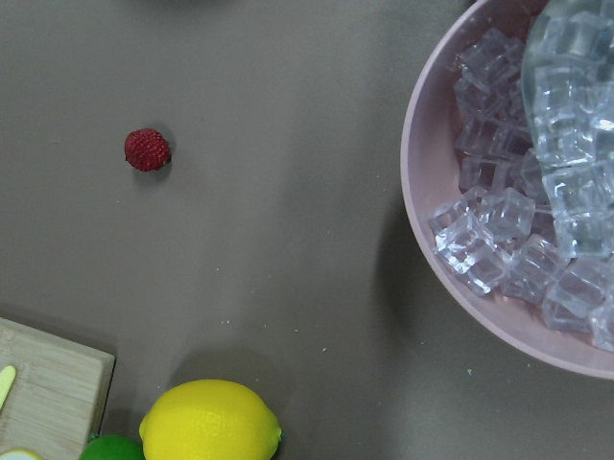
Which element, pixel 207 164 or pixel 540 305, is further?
pixel 207 164

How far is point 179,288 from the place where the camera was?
336 millimetres

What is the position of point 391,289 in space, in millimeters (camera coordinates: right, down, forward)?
(58, 43, 310)

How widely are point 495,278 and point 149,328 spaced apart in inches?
9.78

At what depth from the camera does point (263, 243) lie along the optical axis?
0.326m

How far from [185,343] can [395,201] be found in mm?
188

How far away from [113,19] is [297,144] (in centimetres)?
18.4

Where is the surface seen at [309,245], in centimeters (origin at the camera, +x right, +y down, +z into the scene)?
(0.1, 1.3, 32.1)

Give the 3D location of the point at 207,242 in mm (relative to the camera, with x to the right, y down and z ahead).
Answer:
(-76, 11, 334)

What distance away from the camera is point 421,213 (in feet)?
0.767

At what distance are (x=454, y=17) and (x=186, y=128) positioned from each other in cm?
21.0

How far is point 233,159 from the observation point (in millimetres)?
333

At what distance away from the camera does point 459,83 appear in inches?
10.08

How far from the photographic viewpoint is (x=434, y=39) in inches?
12.27

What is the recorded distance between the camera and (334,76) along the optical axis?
0.322m

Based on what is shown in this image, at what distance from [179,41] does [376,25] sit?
0.151 meters

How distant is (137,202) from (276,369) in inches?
6.52

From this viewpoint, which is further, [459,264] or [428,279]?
[428,279]

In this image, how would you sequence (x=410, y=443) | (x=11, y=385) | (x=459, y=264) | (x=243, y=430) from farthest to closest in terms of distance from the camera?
1. (x=11, y=385)
2. (x=410, y=443)
3. (x=243, y=430)
4. (x=459, y=264)

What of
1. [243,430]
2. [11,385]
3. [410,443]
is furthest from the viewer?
[11,385]

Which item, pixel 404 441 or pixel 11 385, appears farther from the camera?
pixel 11 385

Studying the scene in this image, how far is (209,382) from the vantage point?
0.967 ft

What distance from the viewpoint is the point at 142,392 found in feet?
1.106
